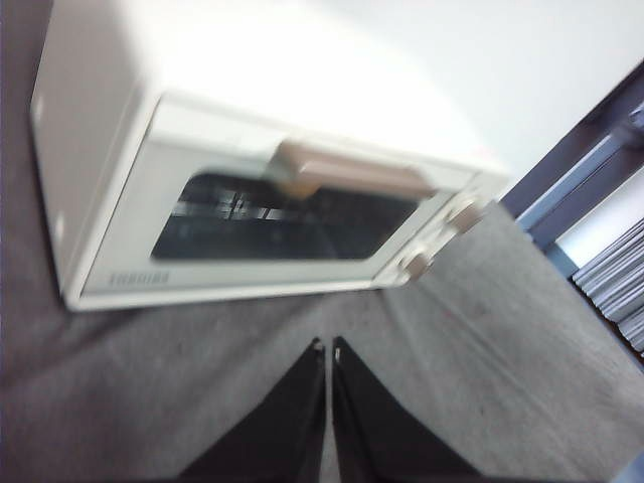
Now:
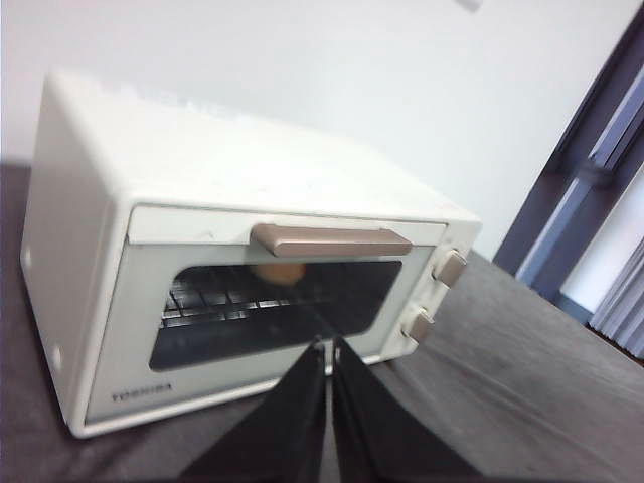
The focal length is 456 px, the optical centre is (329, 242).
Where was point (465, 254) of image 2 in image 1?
[484, 205]
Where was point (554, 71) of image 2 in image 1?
[629, 15]
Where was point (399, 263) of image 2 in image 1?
[416, 203]
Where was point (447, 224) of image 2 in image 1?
[477, 173]
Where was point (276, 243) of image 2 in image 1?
[299, 168]
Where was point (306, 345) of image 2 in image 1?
[304, 262]
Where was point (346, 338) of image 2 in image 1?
[344, 262]
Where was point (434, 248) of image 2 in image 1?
[456, 193]
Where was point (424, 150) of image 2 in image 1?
[467, 71]
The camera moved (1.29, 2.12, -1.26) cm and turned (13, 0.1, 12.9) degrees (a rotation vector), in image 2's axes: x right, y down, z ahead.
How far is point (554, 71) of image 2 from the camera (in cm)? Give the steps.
Same point in image 1: (629, 15)
Lens distortion: small
With the camera's turn undone = (629, 15) rotated by (-13, -0.1, -12.9) degrees = (558, 79)
Parallax in y = 79 - 71 = 8 px, too small to triangulate
Estimated depth: about 136.3 cm
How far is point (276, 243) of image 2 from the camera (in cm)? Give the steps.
Same point in image 1: (299, 168)
Lens distortion: small
With the camera's turn undone = (299, 168) rotated by (-13, -0.1, -12.9) degrees = (294, 280)
Parallax in y = 280 - 243 = 37 px
Pixels from centre = 280 - 242 = 38 px
Depth = (focal length * move down - pixels from centre * move ahead) / parallax = (456 * 2.12 - 38 * (-1.26)) / 37 = (966.72 - (-47.88)) / 37 = 1014.6 / 37 = 27.4 cm
